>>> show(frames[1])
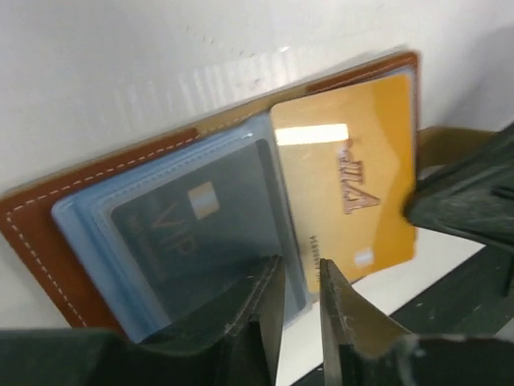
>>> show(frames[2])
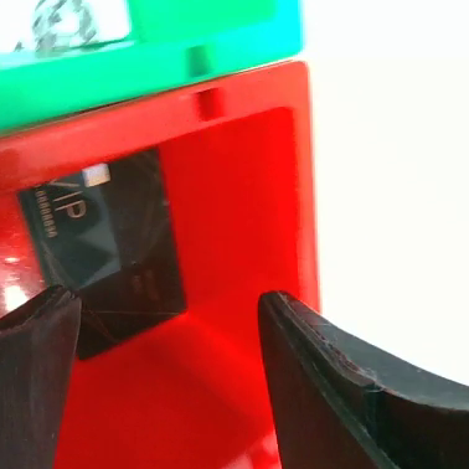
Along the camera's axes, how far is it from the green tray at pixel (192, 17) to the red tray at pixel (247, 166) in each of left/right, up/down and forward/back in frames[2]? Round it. right 2 centimetres, then down 5 centimetres, then back 0 centimetres
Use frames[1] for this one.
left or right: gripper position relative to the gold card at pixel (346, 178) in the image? left
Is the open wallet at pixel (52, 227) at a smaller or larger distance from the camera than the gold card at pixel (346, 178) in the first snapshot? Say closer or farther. closer
